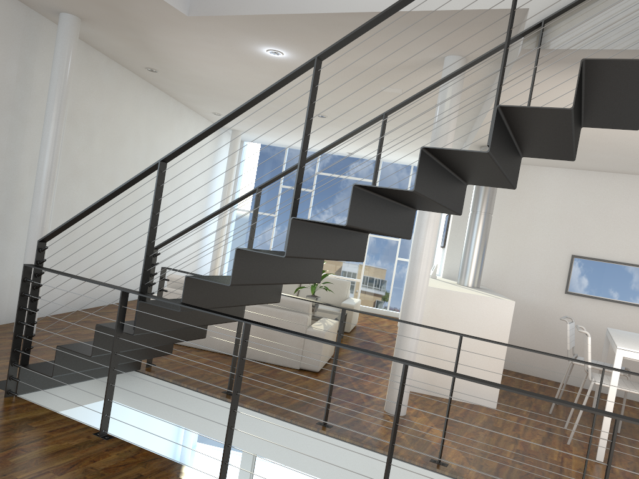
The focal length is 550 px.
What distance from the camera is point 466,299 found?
14.1 ft

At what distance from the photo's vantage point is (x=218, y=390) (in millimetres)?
3605

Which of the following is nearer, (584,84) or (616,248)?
(584,84)

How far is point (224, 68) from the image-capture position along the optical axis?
191 inches

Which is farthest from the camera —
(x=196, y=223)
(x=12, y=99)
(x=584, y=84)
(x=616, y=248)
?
(x=616, y=248)

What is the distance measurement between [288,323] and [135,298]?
2739 mm

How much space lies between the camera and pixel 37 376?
3038 mm

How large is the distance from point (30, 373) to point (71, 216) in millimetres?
2315

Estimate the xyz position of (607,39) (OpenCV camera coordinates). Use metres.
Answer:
(1.37, -1.02, 2.62)

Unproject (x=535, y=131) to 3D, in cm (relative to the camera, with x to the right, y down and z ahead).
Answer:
(86, -49, 221)

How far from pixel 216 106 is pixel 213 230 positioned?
248 cm

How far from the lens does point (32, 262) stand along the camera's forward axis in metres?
4.12

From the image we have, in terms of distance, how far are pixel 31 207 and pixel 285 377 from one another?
2.29 m

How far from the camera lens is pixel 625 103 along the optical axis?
220cm

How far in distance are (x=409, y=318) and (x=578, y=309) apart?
286cm

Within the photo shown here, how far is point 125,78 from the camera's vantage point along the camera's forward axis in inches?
215

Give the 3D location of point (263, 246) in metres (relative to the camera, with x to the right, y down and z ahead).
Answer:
(-0.93, -0.12, 9.14)

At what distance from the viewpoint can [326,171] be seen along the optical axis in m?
8.95

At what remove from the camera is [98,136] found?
5.18m

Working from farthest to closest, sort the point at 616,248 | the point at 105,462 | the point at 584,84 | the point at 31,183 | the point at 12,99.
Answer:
the point at 616,248 > the point at 31,183 > the point at 12,99 > the point at 105,462 > the point at 584,84

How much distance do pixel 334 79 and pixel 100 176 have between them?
2.45 m

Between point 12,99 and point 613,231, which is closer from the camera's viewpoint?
point 12,99

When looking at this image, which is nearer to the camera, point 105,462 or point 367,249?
point 105,462
